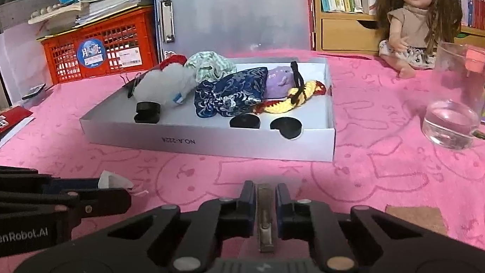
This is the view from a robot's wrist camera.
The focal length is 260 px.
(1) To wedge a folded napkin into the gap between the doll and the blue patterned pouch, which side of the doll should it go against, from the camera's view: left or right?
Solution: left
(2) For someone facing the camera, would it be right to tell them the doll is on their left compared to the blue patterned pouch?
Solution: yes
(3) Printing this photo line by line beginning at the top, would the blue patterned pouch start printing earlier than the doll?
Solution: no
